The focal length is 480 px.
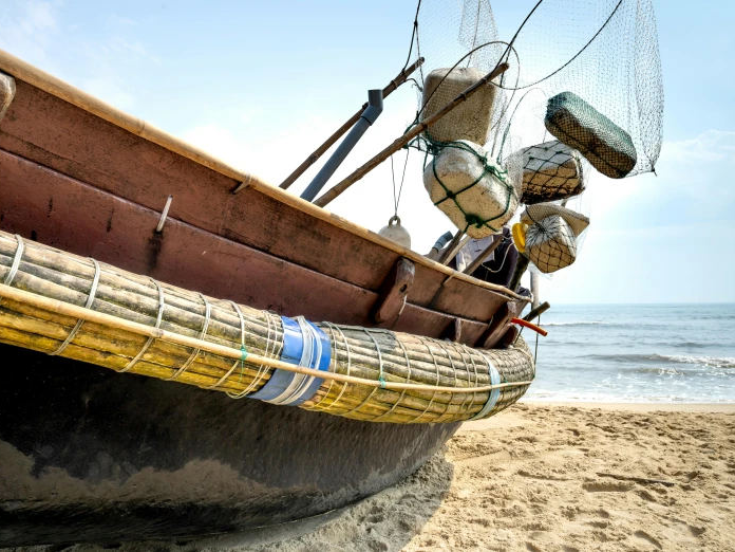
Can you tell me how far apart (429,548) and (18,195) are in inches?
99.7

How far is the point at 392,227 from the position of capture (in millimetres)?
4595

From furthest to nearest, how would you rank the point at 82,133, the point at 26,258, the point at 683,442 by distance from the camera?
the point at 683,442 > the point at 82,133 > the point at 26,258

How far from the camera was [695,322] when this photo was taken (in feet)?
106

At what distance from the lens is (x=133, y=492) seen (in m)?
1.81

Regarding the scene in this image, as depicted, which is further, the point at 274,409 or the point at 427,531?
the point at 427,531

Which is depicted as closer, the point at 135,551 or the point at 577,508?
the point at 135,551

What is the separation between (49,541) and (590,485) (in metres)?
3.40

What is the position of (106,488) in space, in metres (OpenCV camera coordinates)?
(-0.94, 0.76, 1.75)

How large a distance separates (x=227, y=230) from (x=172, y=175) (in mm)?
288

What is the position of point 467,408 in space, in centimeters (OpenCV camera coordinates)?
(51, 68, 247)

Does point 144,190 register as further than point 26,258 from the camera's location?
Yes

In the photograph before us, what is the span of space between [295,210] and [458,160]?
3.59 ft

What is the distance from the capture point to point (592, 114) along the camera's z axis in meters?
3.71

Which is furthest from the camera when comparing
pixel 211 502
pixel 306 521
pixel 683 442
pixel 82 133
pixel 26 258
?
pixel 683 442

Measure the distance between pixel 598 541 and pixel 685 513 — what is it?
0.85 m

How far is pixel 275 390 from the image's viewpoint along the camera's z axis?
168cm

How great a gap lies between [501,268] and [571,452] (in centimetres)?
266

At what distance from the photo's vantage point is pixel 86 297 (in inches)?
49.8

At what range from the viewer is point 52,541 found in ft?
6.05

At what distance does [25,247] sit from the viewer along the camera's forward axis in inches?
48.8

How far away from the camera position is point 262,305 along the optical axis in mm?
2061

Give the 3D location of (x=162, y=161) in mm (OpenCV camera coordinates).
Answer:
(-718, -401, 1695)
